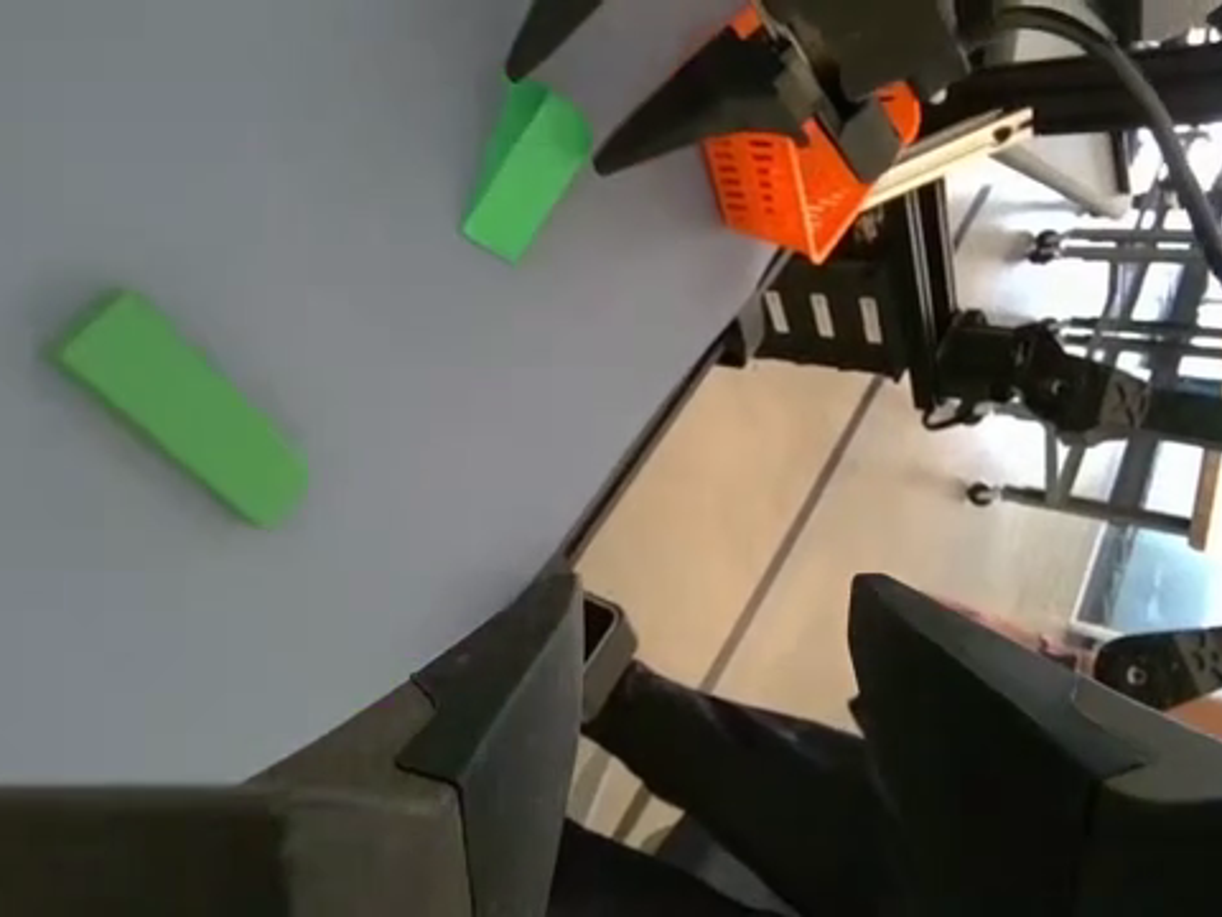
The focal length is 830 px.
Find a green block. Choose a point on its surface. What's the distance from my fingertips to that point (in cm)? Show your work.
Where the fingertips would meet: pixel (717, 610), depth ≈ 11.0 cm
Green block: pixel (151, 373), depth ≈ 21.6 cm
Forward = object depth - fingertip depth = 21.6 - 11.0 = 10.6 cm
Right of the fingertips ≈ -13.9 cm
Down from the fingertips ≈ -4.4 cm
Straight-line distance = √(forward² + right² + down²) = √(10.6² + (-13.9)² + (-4.4)²) = 18.0 cm
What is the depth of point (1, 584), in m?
0.208
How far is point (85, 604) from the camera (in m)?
0.225
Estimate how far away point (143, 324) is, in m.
0.212
